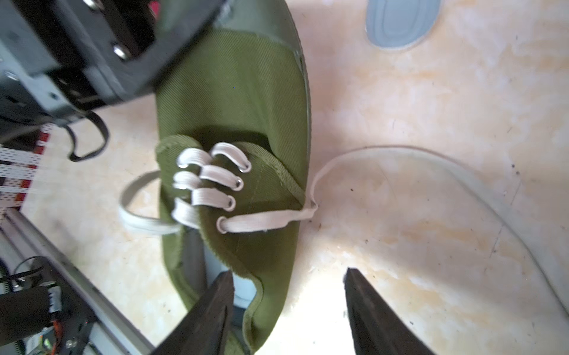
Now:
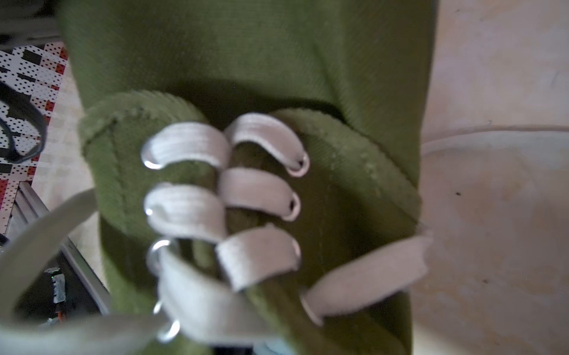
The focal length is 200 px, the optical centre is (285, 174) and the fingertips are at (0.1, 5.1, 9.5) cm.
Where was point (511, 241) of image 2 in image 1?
[378, 215]
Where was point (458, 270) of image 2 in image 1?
[353, 235]
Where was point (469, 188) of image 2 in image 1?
[357, 185]
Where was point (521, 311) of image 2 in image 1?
[384, 255]
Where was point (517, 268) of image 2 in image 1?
[381, 230]
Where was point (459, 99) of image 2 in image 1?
[350, 132]
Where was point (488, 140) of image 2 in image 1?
[368, 153]
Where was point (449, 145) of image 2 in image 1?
[349, 157]
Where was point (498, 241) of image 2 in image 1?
[371, 216]
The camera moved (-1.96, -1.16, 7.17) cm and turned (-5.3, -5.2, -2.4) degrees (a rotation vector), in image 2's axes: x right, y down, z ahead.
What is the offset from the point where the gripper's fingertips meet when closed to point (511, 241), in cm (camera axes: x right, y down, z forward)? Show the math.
Same point in image 1: (378, 215)
Lens distortion: small
Without the rotation = (378, 215) rotated by (5.3, 5.2, 2.4) degrees = (398, 202)
Disparity in x = 398 - 511 = -113 px
Pixels from centre = 398 - 285 = 113 px
Depth = (focal length * move right - pixels from centre * move ahead) / disparity = (200 * (-1.96) - 113 * 7.17) / (-113) = (-392 - 810.21) / (-113) = -1202.21 / (-113) = 10.6 cm
Right of the camera: about 12.0 cm
Down from the camera: about 3.3 cm
From the fingertips = (right, down, depth) - fingertips = (12.0, 3.3, 10.6) - (0.1, 5.1, 9.5) = (11.9, -1.8, 1.1) cm
Between the fingers? no
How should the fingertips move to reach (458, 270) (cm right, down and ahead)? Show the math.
Same point in image 1: (353, 235)
Lens distortion: small
Without the rotation = (353, 235) rotated by (5.3, 5.2, 2.4) degrees = (370, 220)
Disparity in x = 370 - 458 = -88 px
Pixels from centre = 370 - 285 = 85 px
Depth = (focal length * move right - pixels from centre * move ahead) / disparity = (200 * (-1.96) - 85 * 7.17) / (-88) = (-392 - 609.45) / (-88) = -1001.45 / (-88) = 11.4 cm
Right of the camera: about 9.9 cm
Down from the camera: about 5.1 cm
From the fingertips = (right, down, depth) - fingertips = (9.9, 5.1, 11.4) - (0.1, 5.1, 9.5) = (9.8, 0.0, 1.9) cm
Between the fingers? no
